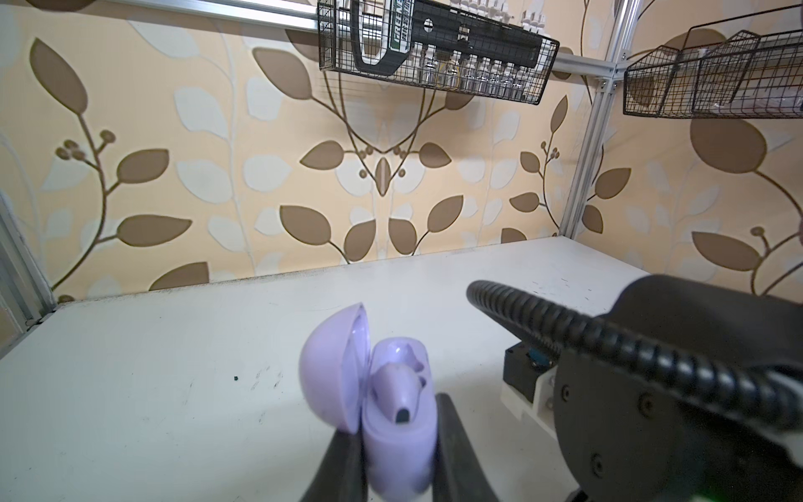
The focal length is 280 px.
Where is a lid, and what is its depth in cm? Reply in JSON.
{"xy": [336, 351], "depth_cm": 7.8}
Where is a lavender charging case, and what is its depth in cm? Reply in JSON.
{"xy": [369, 393], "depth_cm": 7.9}
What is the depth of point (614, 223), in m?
0.761
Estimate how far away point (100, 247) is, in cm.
47.1
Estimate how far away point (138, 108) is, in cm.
42.9
